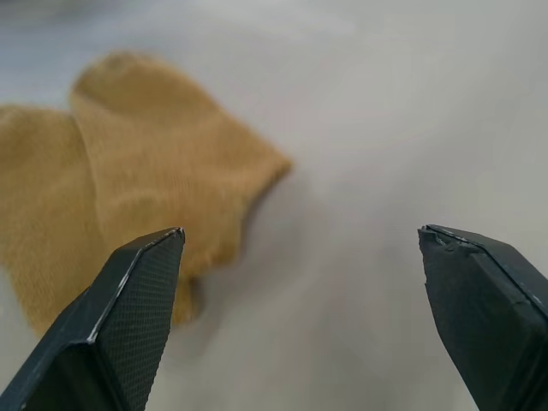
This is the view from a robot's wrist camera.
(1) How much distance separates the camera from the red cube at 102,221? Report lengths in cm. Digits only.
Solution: Not in this picture
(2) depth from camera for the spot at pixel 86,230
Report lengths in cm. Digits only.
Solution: 14.1
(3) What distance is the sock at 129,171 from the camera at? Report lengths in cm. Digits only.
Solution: 15.2
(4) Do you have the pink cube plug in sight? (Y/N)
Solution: N
